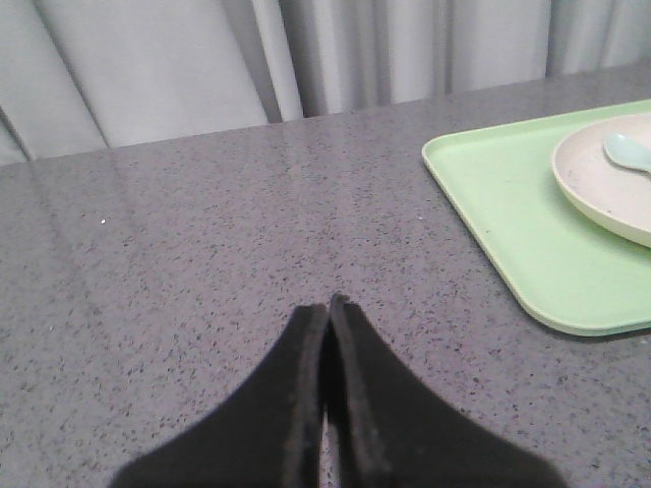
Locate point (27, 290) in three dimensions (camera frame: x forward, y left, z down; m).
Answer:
(0.383, 0.226, 0.051)

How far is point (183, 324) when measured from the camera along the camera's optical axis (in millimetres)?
332

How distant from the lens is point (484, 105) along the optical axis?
1.888 ft

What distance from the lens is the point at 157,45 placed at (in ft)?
1.730

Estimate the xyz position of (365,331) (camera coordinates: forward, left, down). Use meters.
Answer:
(0.096, -0.008, 0.021)

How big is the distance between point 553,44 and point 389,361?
24.69 inches

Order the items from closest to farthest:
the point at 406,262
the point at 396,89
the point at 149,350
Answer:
the point at 149,350
the point at 406,262
the point at 396,89

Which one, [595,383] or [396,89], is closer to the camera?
[595,383]

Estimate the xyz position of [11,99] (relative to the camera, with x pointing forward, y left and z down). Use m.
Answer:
(0.535, 0.332, -0.131)

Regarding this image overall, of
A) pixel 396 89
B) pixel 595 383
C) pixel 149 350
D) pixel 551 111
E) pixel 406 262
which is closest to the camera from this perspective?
pixel 595 383

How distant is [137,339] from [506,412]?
225 mm

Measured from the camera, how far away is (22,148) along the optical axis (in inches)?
22.79

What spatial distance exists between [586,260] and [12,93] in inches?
22.10

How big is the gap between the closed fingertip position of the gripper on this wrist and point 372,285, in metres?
0.230

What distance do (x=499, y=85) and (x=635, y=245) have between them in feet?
1.065

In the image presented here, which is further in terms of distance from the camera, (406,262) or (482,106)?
(482,106)

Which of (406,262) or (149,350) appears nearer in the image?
(149,350)

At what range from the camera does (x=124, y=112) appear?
568 millimetres

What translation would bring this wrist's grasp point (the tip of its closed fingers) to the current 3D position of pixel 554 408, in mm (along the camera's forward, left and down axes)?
(136, -114, 59)

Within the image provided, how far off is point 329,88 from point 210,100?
13.7 centimetres

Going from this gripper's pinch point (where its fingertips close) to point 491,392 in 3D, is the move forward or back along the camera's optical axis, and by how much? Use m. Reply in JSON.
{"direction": "forward", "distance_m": 0.147}

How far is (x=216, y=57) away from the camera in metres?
0.542

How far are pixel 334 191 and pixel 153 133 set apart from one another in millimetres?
259

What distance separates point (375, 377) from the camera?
7.9cm

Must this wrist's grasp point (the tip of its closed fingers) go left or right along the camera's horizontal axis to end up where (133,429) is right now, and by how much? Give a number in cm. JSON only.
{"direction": "left", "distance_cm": 10.2}

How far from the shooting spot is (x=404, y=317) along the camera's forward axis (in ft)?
1.034

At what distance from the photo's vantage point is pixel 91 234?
43.9cm
